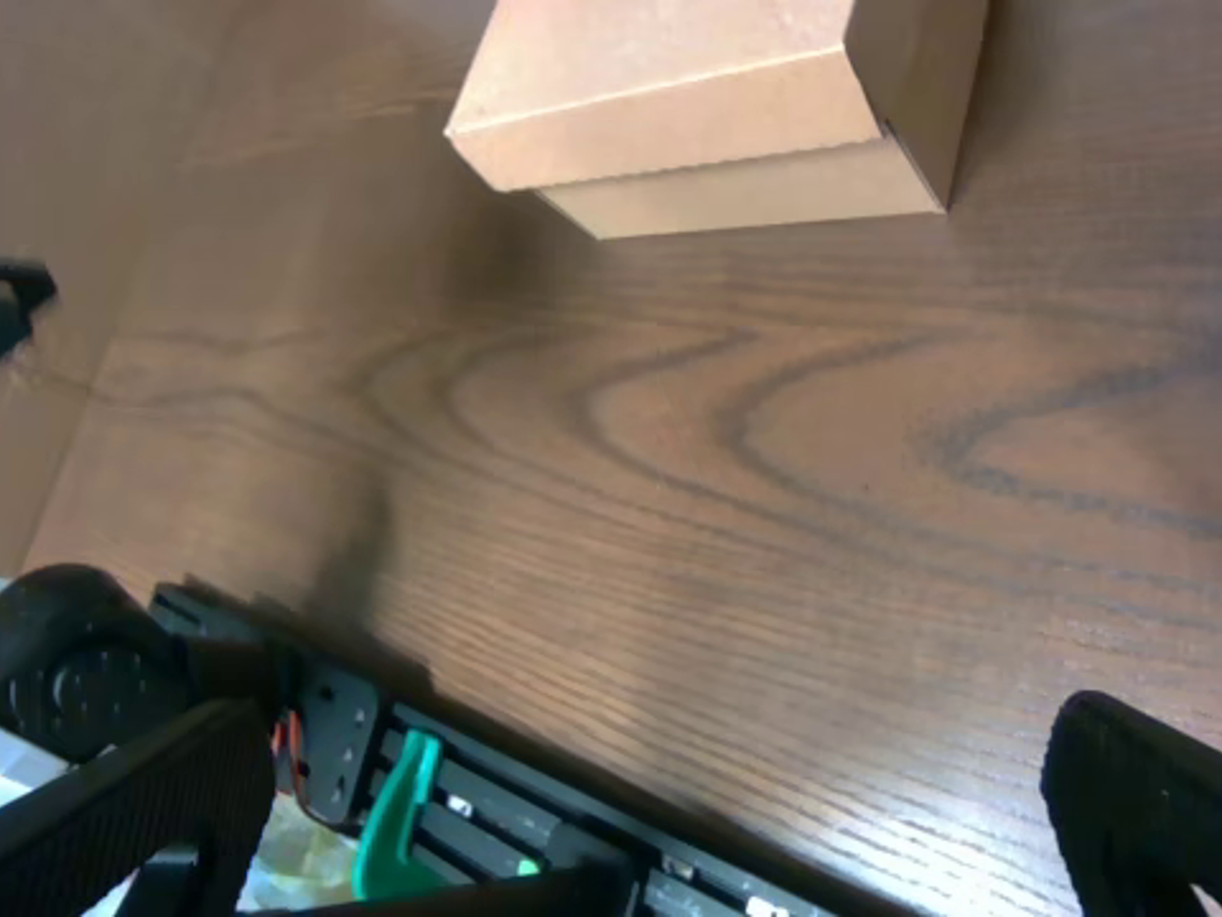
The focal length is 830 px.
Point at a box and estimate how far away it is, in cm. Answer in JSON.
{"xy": [688, 115], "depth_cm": 30.2}
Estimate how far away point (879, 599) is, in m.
0.305
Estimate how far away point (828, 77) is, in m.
0.262
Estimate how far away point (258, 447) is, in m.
0.613
